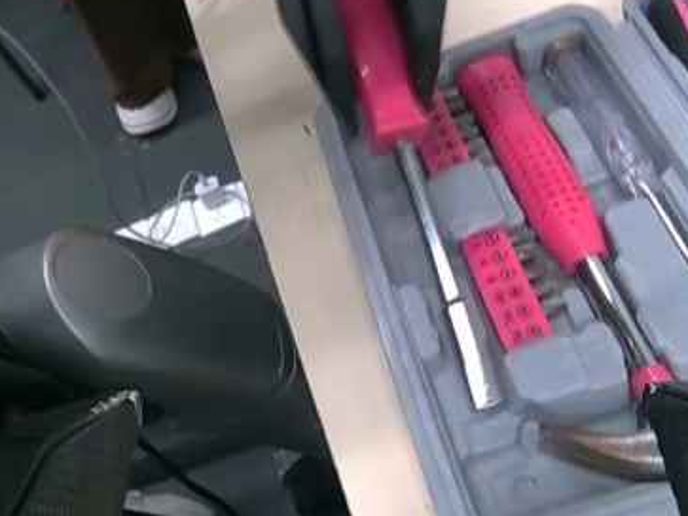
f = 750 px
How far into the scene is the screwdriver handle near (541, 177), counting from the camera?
26 cm
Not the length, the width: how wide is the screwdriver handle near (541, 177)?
2 cm
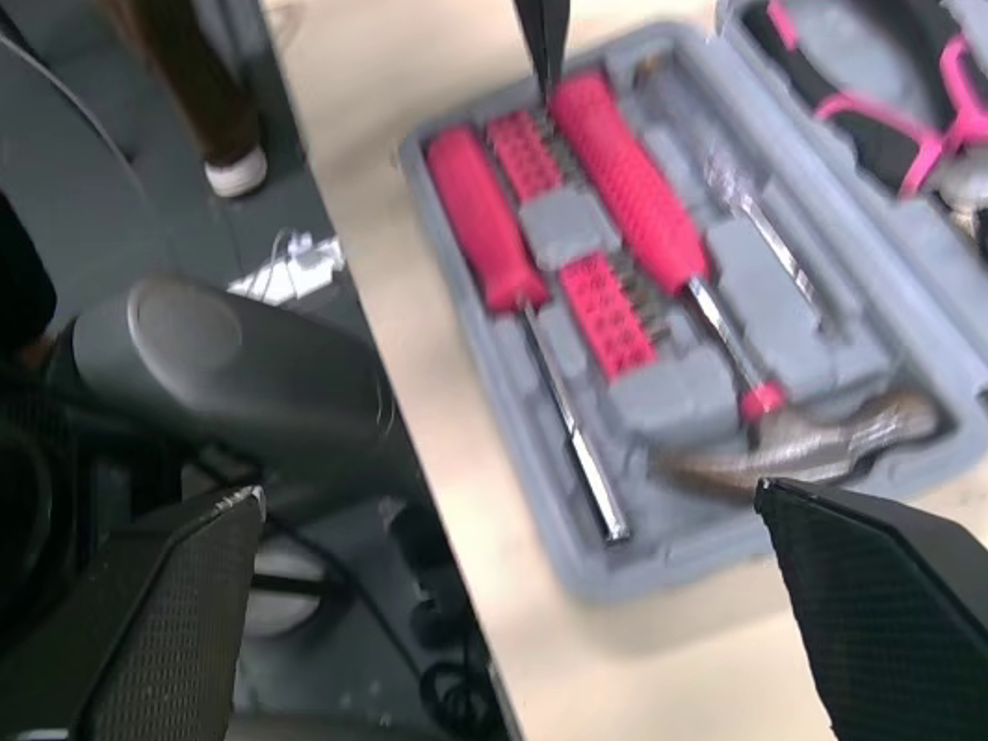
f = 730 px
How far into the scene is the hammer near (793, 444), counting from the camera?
20 cm
